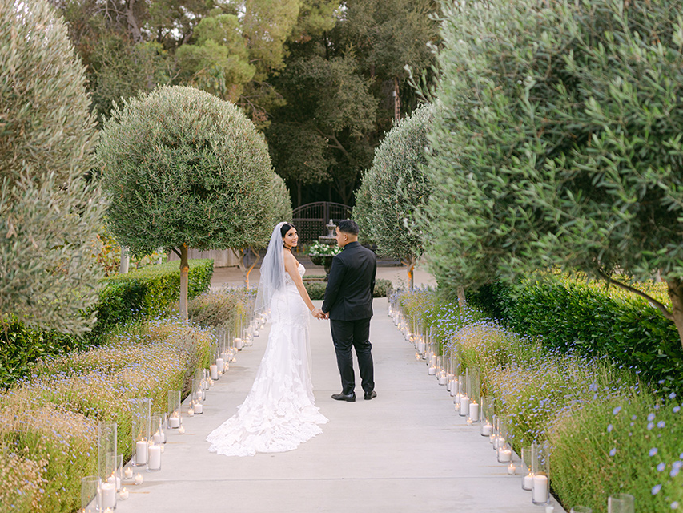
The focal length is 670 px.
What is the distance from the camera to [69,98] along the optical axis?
478 cm

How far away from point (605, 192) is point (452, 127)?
1.24 m

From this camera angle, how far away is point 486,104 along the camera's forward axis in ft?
14.0

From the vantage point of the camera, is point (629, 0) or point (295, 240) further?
point (295, 240)

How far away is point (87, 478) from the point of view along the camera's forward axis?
4210 mm

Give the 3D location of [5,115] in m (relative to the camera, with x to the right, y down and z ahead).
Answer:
(-2.12, -0.89, 4.17)

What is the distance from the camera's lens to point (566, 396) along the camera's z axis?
5388 millimetres

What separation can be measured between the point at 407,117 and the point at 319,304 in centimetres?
660

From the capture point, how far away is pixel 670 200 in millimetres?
3476

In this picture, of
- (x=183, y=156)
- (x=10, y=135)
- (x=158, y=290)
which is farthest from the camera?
(x=158, y=290)

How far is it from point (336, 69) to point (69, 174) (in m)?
28.3

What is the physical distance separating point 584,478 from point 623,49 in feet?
8.64

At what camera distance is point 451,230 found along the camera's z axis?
4493 millimetres

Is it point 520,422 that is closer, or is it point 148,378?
point 520,422

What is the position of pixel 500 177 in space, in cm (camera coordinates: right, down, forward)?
(94, -47, 398)

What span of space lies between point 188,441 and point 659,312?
445cm

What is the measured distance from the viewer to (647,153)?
3.61m

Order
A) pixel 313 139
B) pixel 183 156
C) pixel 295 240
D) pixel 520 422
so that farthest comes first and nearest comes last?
1. pixel 313 139
2. pixel 183 156
3. pixel 295 240
4. pixel 520 422

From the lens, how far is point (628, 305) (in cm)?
619

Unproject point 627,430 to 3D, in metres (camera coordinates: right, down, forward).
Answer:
(1.81, 1.10, 4.29)

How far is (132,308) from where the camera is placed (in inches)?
424

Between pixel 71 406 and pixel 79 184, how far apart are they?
2.05 metres

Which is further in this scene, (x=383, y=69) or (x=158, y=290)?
(x=383, y=69)
